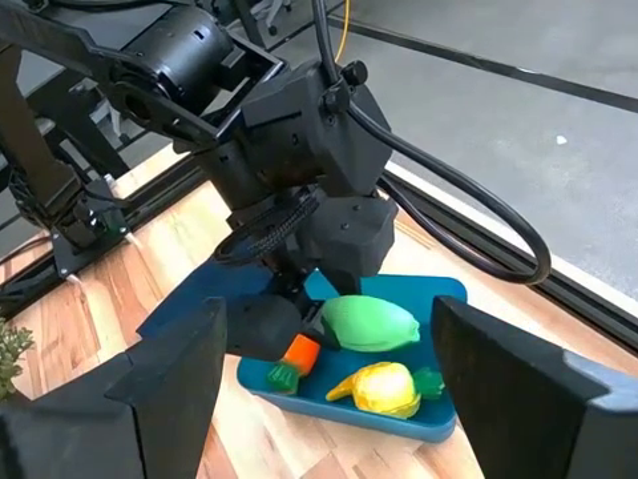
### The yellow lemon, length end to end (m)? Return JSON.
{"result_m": 0.063}

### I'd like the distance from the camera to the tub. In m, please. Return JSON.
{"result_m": 0.378}

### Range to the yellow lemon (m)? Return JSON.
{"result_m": 0.343}

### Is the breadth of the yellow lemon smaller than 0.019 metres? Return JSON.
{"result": false}

